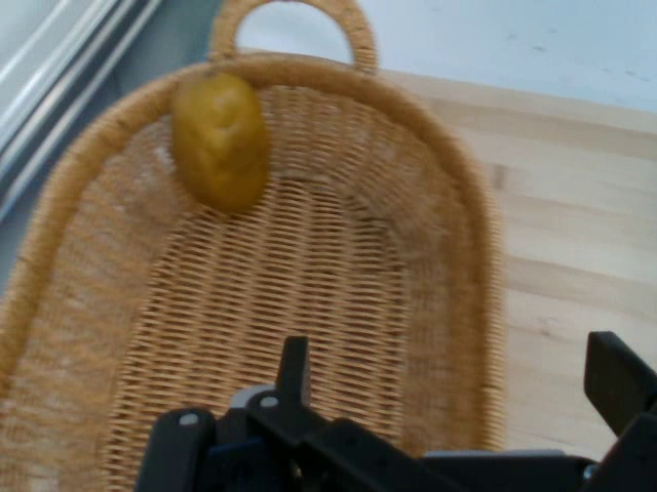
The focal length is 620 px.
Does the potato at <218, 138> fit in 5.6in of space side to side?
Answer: yes
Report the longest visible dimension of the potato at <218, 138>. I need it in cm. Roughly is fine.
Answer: Looks like 9cm.
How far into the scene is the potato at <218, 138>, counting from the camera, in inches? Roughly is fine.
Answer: The depth is 14in.
